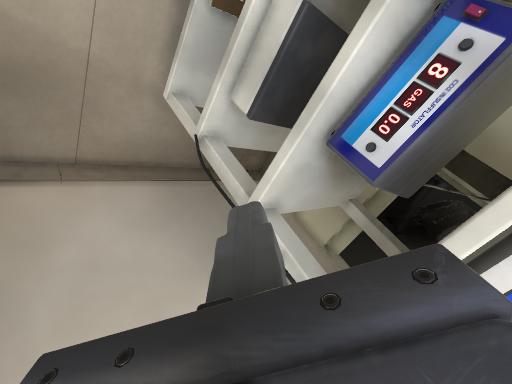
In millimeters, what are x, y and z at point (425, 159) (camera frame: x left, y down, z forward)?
(-310, -59, 470)

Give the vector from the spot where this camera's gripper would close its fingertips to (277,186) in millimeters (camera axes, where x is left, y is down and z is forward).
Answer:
(-48, -27, 371)

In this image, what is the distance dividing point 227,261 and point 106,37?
89.3cm

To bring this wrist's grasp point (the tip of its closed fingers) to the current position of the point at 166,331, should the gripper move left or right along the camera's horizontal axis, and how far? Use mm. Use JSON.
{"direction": "left", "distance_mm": 18}

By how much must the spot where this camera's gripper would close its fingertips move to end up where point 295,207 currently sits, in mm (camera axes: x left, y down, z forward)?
(-104, 23, 494)

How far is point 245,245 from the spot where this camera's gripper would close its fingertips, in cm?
4.4

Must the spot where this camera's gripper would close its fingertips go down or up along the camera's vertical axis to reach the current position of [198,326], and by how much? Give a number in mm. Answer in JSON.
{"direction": "down", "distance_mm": 17}

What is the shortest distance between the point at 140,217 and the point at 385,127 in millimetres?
815

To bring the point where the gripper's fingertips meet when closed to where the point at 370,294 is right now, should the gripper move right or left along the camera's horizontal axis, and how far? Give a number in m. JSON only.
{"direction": "right", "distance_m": 0.029}

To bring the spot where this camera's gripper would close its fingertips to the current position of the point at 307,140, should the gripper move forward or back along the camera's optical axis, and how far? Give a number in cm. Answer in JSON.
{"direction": "forward", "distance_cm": 31.3}

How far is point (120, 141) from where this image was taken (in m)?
0.98

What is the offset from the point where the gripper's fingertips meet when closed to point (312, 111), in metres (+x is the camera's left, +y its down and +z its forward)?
(-0.098, -0.150, 0.274)

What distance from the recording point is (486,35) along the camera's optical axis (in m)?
0.35

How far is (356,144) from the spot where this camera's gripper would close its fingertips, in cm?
35.6

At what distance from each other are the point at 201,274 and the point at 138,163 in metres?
0.56

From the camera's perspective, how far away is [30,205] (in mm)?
757

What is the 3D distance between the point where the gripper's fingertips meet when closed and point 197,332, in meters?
0.10

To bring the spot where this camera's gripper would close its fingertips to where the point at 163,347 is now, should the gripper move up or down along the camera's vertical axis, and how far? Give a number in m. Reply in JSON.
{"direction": "down", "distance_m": 0.021}

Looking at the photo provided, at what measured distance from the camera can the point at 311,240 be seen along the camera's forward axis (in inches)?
51.35

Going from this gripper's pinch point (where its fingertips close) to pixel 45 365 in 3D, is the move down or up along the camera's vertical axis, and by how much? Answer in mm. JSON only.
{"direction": "down", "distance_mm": 30}
